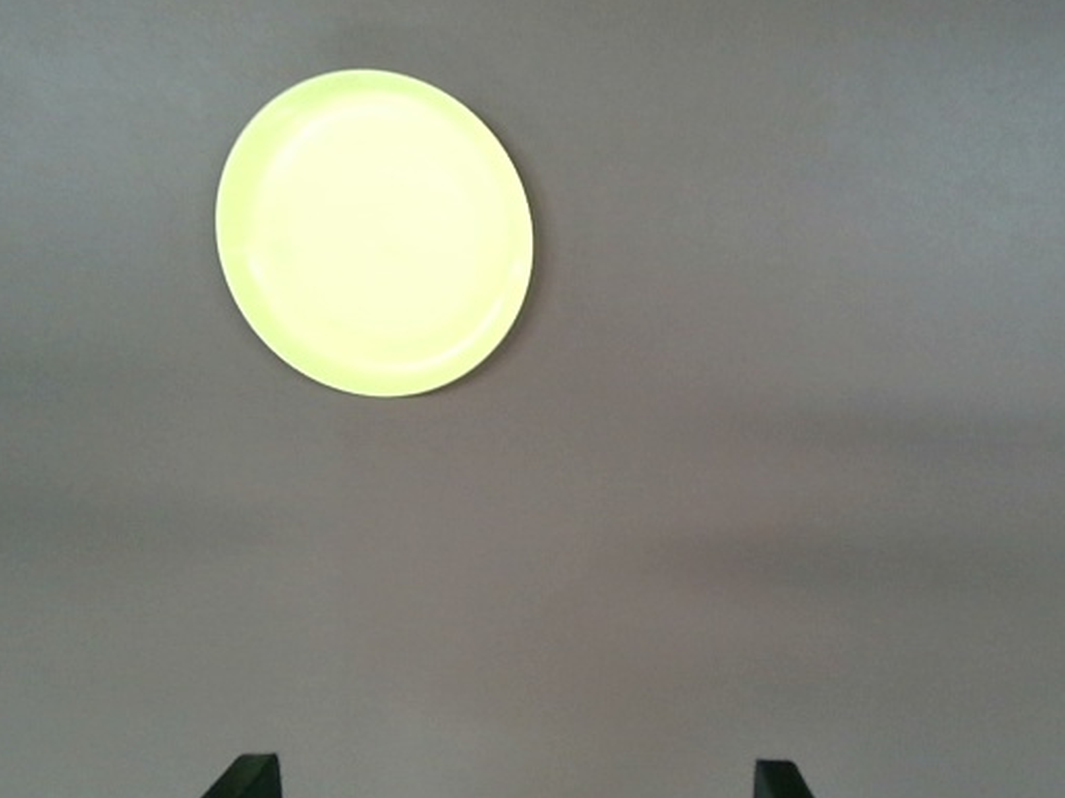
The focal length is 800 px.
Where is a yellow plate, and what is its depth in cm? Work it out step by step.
Location: (373, 220)
Opposite edges: (373, 71), (373, 394)
Apparent size = 394 − 71 = 323 px
Physical size ≈ 18.7 cm
Distance from the camera = focal length × physical size / apparent size = 800 × 18.7 / 323 = 46.3 cm
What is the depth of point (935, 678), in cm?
60.3
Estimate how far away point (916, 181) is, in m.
0.491
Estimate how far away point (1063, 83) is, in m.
0.477
